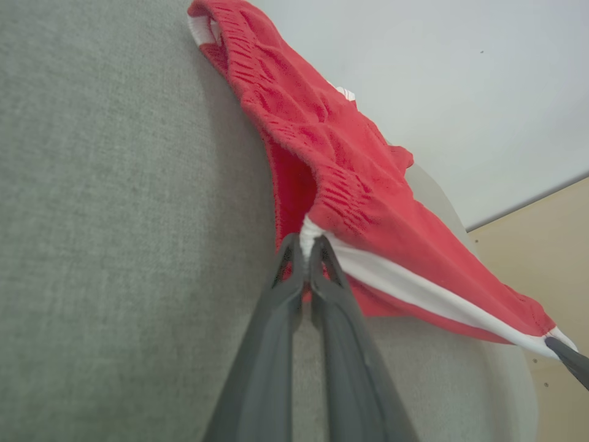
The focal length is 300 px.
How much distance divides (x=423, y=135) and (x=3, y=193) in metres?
0.780

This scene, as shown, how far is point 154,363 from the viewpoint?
91 millimetres

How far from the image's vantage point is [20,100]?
9.8 centimetres

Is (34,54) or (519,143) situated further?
(519,143)

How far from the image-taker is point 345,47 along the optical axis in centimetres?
51.2

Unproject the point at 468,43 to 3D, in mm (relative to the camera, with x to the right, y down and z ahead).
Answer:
(328, -334, 558)

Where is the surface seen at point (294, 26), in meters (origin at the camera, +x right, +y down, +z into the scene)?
(0.000, -0.302, 0.466)

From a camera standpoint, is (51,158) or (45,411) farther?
(51,158)

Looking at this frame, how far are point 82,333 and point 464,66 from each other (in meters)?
0.735

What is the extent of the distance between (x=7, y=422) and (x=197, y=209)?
91mm

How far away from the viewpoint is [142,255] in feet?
0.343

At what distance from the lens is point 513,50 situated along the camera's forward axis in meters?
0.588

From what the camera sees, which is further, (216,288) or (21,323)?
(216,288)

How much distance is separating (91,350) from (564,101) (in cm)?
100.6

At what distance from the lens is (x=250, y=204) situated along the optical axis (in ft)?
0.526

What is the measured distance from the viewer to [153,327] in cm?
9.6

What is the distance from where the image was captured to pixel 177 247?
117 mm

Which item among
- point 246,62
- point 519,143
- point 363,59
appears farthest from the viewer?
point 519,143

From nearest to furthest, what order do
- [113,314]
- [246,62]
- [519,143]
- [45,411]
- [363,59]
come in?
[45,411], [113,314], [246,62], [363,59], [519,143]

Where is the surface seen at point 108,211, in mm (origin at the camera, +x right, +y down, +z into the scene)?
(-66, -3, 103)

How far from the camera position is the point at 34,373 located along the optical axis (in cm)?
7.0

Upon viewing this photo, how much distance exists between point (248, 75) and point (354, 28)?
1.375 ft
